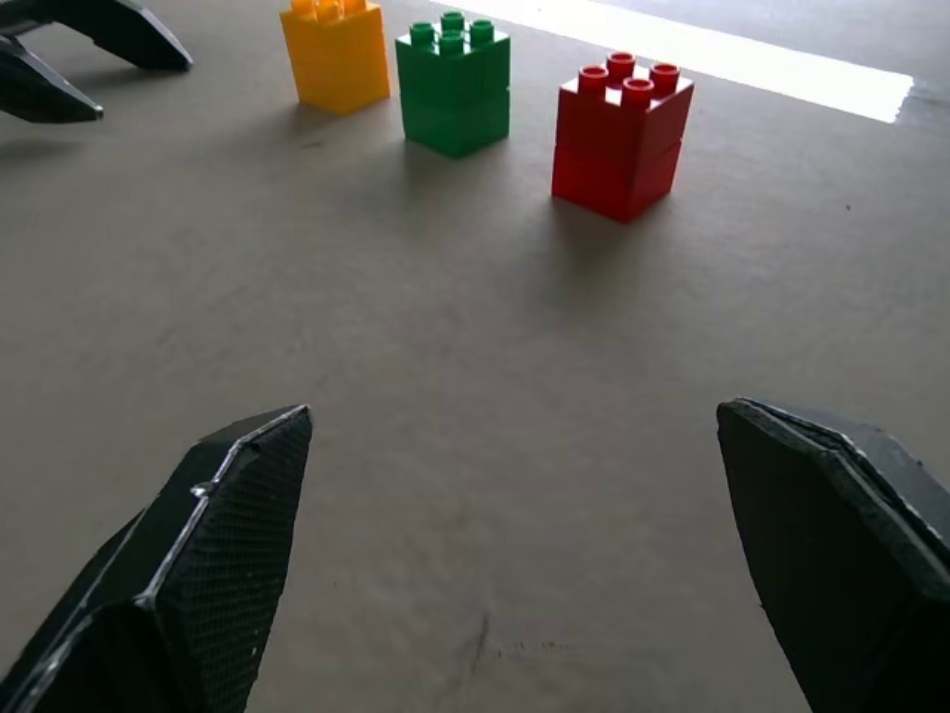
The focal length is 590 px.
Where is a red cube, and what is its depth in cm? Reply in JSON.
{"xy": [622, 134], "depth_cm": 18.9}
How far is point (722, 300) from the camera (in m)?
0.177
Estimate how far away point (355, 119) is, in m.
0.278
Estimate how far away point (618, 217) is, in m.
0.208
